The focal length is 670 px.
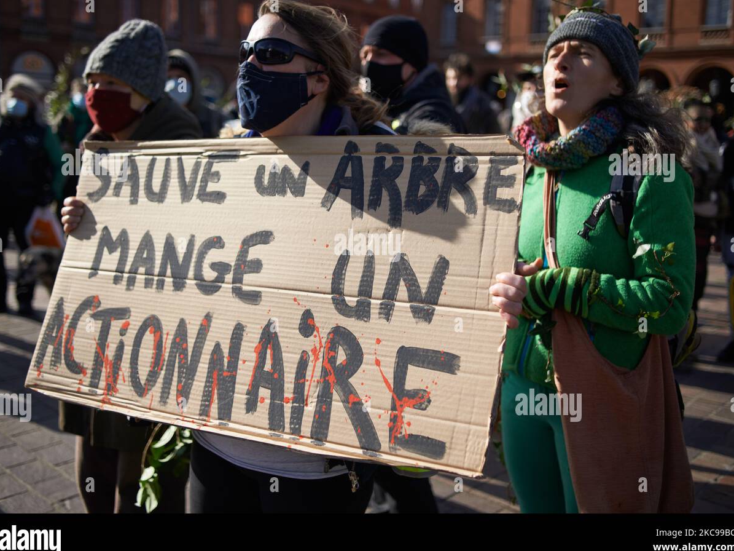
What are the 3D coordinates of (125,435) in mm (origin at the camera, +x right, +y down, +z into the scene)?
(-851, 562, 2357)

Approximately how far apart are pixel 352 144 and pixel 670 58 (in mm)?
34556

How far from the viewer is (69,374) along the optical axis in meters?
2.02

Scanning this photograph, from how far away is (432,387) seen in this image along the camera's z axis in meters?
1.59

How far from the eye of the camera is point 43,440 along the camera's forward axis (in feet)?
13.0

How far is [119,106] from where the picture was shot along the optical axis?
101 inches

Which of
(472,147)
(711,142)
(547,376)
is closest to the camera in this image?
(472,147)

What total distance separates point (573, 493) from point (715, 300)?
748cm

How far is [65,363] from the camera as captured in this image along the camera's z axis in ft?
6.67

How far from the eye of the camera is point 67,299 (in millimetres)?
2096

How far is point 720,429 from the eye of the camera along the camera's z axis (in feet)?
14.1

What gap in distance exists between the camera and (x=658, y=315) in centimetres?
180

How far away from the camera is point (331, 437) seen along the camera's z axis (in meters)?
1.64

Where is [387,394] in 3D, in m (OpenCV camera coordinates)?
(0.05, 0.29, 1.62)

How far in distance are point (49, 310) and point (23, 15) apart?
34.5m

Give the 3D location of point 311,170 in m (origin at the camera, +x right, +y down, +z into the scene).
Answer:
(-0.15, -0.29, 1.85)

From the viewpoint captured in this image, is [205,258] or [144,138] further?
[144,138]

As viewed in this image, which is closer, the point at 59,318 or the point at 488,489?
the point at 59,318

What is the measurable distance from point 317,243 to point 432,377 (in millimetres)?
471

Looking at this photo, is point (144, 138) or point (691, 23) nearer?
point (144, 138)

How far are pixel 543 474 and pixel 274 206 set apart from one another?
119 centimetres

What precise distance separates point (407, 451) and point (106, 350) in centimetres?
97

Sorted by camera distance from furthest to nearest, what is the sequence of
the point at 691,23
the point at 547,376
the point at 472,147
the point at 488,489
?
1. the point at 691,23
2. the point at 488,489
3. the point at 547,376
4. the point at 472,147
